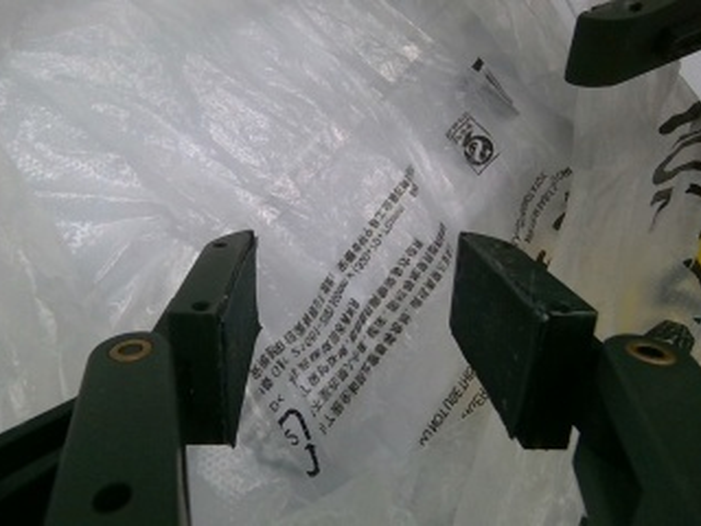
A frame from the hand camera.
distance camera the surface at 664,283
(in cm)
15.6 cm

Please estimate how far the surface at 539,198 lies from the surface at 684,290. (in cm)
7.2 cm

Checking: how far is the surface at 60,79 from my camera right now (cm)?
12.2 cm

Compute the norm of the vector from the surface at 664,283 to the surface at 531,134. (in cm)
9.3 cm

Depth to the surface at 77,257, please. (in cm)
11.0 cm

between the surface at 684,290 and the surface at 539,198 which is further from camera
the surface at 539,198

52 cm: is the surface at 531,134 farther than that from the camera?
no

